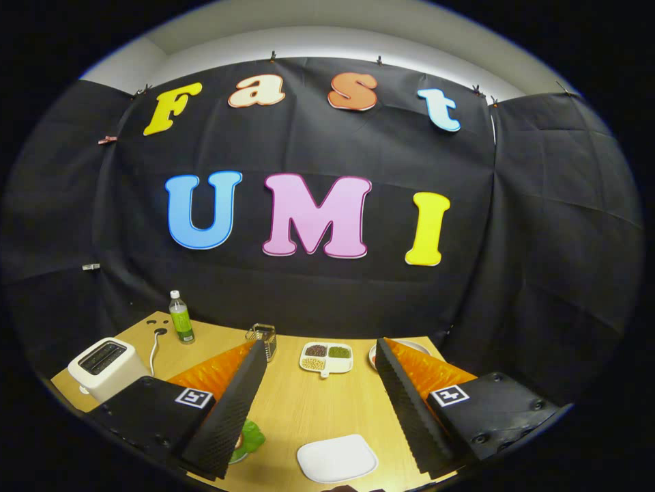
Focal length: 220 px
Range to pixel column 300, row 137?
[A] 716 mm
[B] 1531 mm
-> [A]
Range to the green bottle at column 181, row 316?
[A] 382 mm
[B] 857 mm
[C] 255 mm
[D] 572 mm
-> [D]
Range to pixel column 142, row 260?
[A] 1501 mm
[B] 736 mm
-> [B]
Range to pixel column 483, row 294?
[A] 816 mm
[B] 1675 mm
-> [A]
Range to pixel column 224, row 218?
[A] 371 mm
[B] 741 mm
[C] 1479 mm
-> [B]
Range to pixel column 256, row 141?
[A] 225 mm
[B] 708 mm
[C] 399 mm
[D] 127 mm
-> [B]
